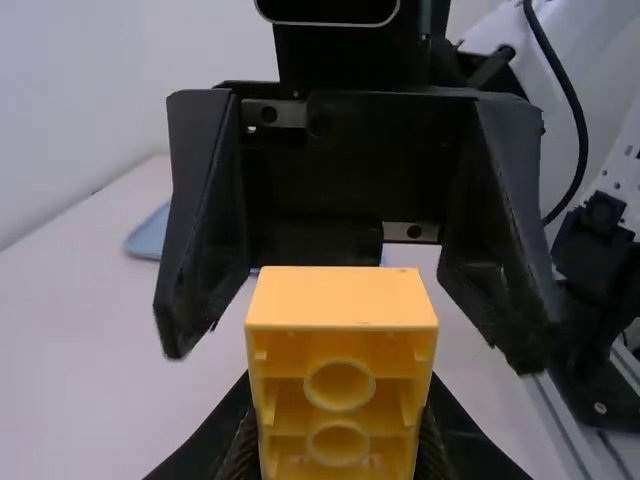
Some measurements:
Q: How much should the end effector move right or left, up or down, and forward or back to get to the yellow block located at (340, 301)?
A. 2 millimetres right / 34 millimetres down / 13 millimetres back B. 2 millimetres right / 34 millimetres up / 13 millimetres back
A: B. 2 millimetres right / 34 millimetres up / 13 millimetres back
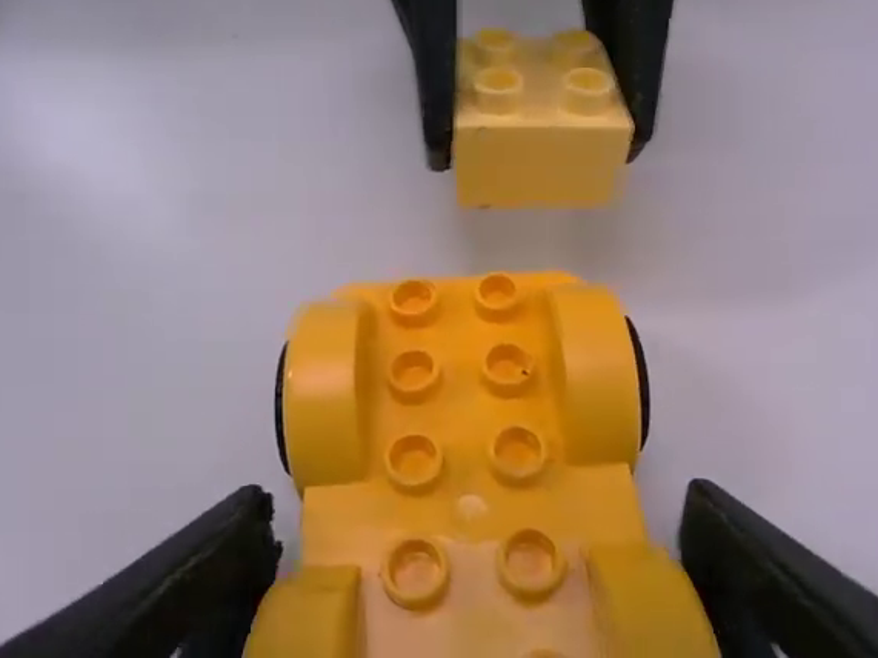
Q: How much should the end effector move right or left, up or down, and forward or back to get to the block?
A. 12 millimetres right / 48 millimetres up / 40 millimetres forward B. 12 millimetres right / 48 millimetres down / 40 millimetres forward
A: A. 12 millimetres right / 48 millimetres up / 40 millimetres forward
